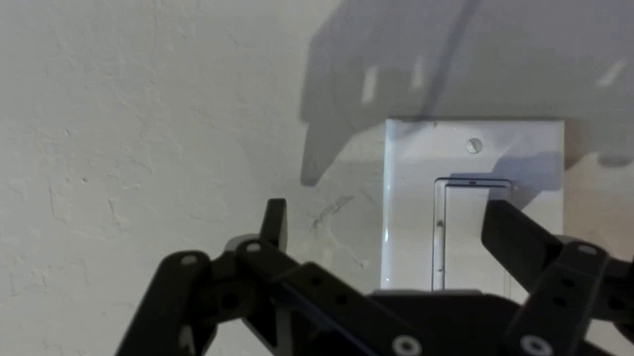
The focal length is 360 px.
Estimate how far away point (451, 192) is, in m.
0.161
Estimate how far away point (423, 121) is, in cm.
16.7
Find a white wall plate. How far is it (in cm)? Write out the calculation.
Location: (461, 151)
Edge pixels: (383, 204), (562, 206)
Apparent size = √((562 - 383)² + (206 - 204)²) = 179 px
Physical size ≈ 7.7 cm
Distance from the camera = focal length · physical size / apparent size = 360 · 7.7 / 179 = 15.5 cm
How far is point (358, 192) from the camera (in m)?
0.177
